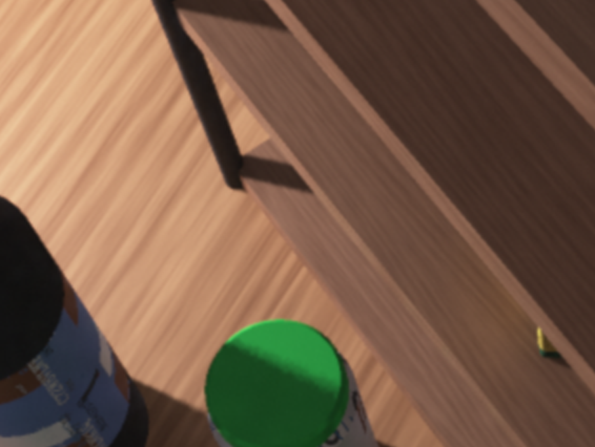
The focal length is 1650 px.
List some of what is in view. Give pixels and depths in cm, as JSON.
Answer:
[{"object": "jar", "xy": [296, 432], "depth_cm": 68.4}]

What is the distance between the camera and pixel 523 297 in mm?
496

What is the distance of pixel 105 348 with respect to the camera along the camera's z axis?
77.5 centimetres

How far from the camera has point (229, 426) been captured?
69.0cm

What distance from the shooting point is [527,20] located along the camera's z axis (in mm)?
354

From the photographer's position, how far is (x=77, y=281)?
35.00 inches

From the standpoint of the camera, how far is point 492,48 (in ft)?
1.743
